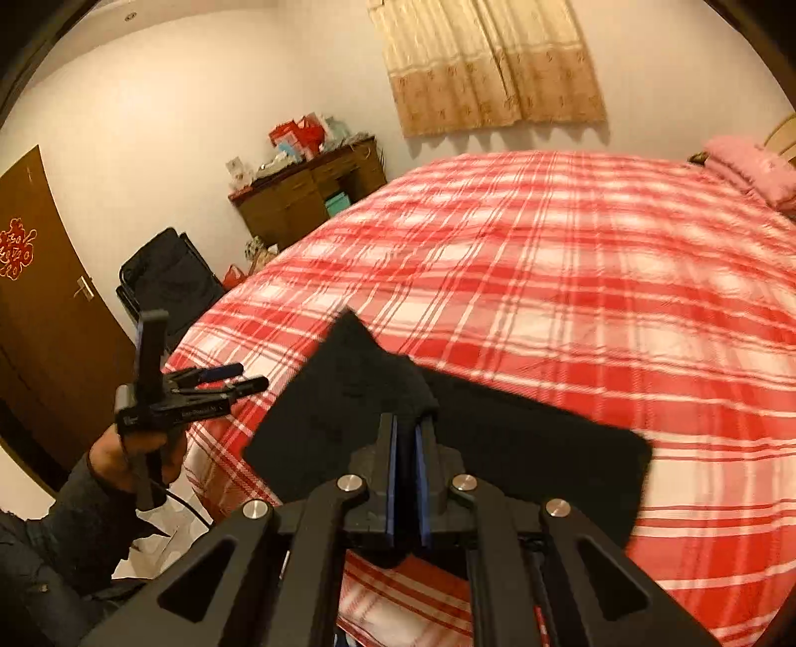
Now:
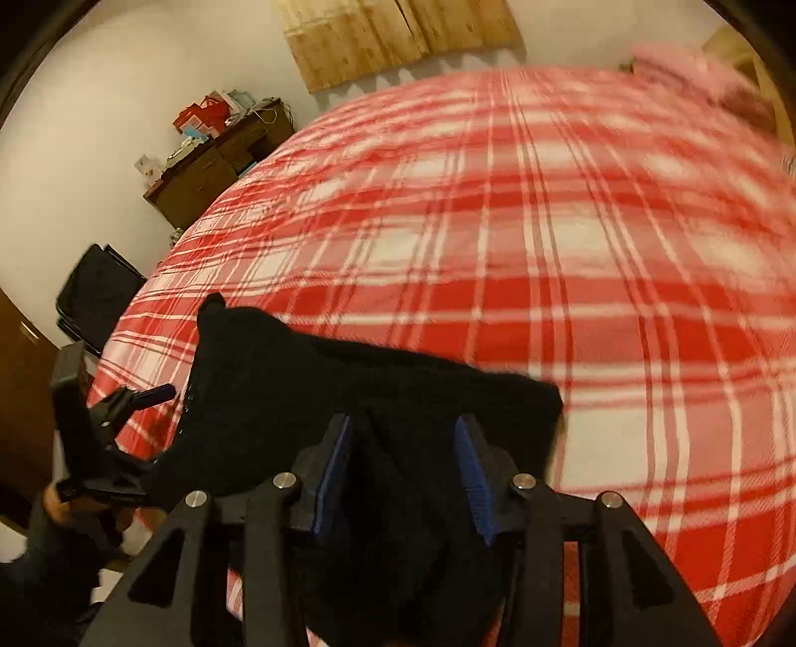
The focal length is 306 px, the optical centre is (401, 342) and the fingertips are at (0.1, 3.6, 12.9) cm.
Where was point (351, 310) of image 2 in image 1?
[503, 370]
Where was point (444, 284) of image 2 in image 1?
[574, 364]
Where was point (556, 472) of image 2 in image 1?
[645, 496]
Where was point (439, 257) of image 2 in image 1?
[569, 342]
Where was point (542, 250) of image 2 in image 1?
[640, 349]
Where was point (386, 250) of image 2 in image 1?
[526, 327]
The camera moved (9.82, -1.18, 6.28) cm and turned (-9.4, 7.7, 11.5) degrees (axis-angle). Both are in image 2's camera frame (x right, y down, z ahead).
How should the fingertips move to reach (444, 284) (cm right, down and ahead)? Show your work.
Match in image 1: (574, 364)
Lens distortion: too large to triangulate
Depth: about 21.8 cm
Right of the camera = (x - centre x) * depth / focal length = (444 - 401) * 21.8 / 306 = 3.1 cm
Down from the camera = (y - centre y) * depth / focal length = (284 - 342) * 21.8 / 306 = -4.1 cm
Offset = (right, down, depth) - fingertips = (3.1, -4.1, 21.8) - (0.1, 3.6, 12.9) = (3.0, -7.7, 8.9) cm
Would the fingertips close on that exact spot? no
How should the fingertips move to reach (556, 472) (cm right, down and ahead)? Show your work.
Match in image 1: (645, 496)
Lens distortion: too large to triangulate
Depth: about 12.0 cm
Right of the camera: about 7.2 cm
Down from the camera: about 6.1 cm
Offset = (right, down, depth) - fingertips = (7.2, 6.1, 12.0) - (0.1, 3.6, 12.9) = (7.1, 2.5, -0.9) cm
Would the fingertips close on that exact spot? no
